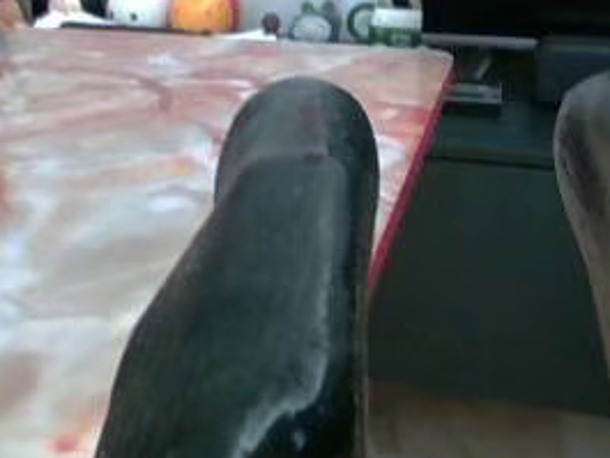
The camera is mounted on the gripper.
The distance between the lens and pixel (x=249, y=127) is 9.3 cm.
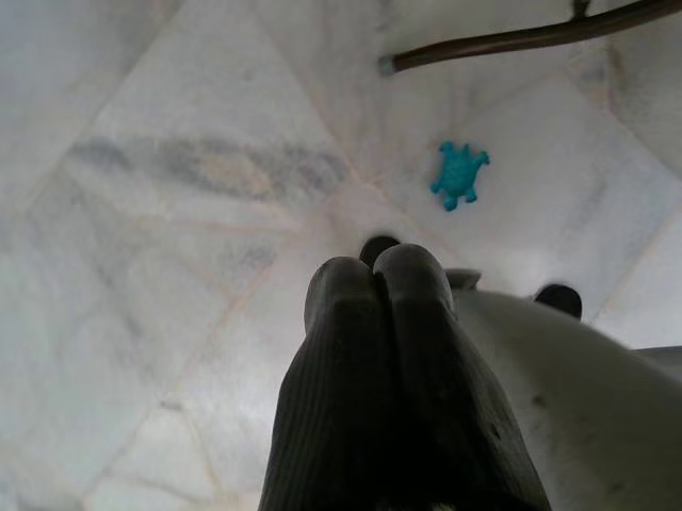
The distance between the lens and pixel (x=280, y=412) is 6.6 cm.
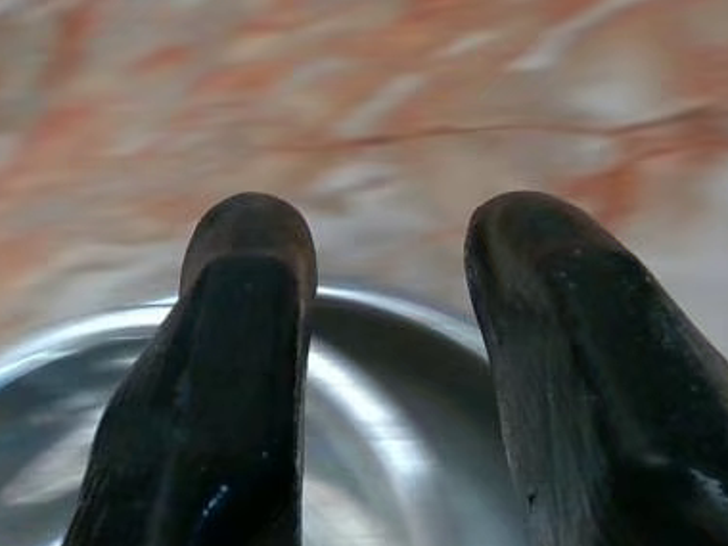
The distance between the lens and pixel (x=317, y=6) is 33.5 cm.
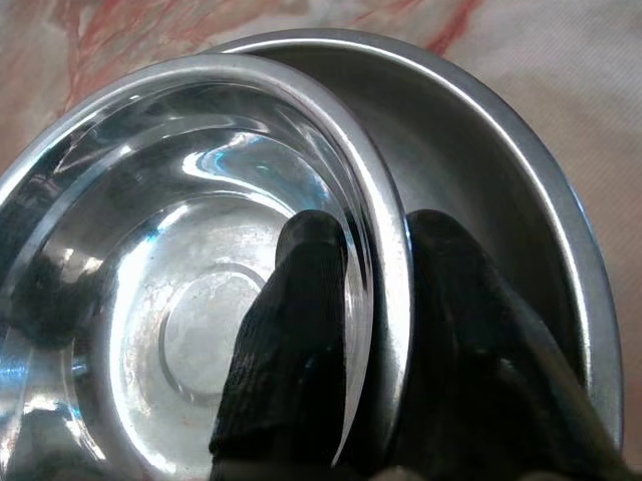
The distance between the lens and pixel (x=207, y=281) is 13.5 cm.
